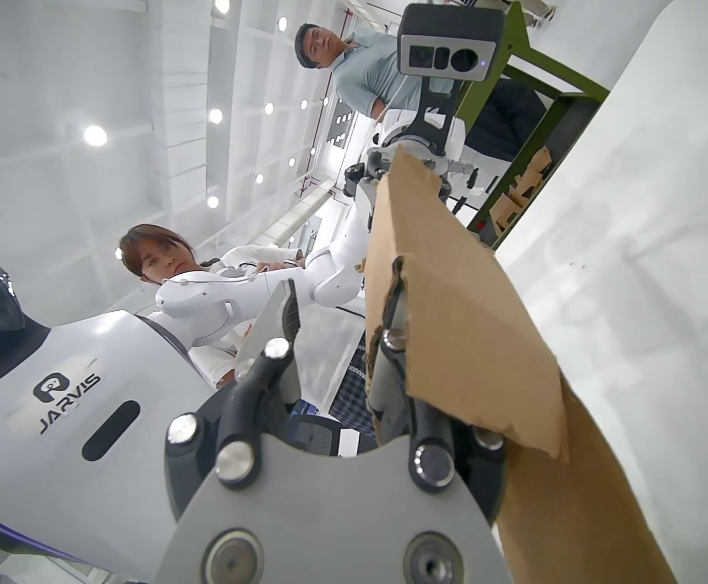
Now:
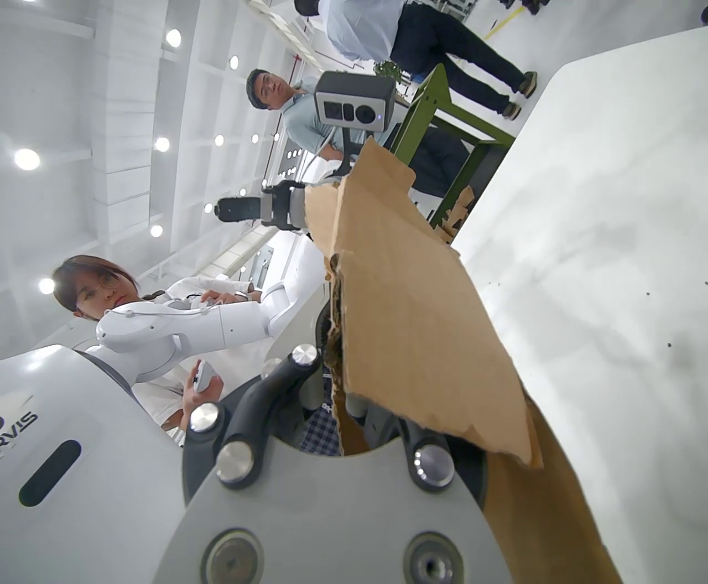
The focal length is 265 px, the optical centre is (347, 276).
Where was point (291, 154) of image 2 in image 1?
[340, 119]
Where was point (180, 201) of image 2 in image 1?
[233, 172]
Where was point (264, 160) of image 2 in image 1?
[313, 127]
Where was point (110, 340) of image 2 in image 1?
[167, 307]
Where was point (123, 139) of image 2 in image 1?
[180, 112]
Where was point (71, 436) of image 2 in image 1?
[131, 396]
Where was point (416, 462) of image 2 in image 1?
on the gripper
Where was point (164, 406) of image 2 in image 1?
[219, 365]
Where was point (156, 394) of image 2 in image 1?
[213, 353]
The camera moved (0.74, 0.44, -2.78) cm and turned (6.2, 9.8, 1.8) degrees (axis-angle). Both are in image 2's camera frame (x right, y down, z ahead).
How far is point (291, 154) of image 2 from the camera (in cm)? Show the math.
Same point in image 1: (340, 119)
Lens distortion: small
Corrected for the turn = (340, 119) rotated by (-6.2, -9.8, -1.8) degrees = (291, 154)
Disparity in x = 291 - 291 = 0 px, too small to triangulate
Depth ≈ 640.6 cm
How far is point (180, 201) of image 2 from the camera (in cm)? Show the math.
Same point in image 1: (233, 172)
Lens distortion: small
Corrected for the turn = (233, 172) rotated by (-6.2, -9.8, -1.8) degrees = (177, 200)
Disparity in x = 177 - 180 = -3 px, too small to triangulate
Depth ≈ 455.5 cm
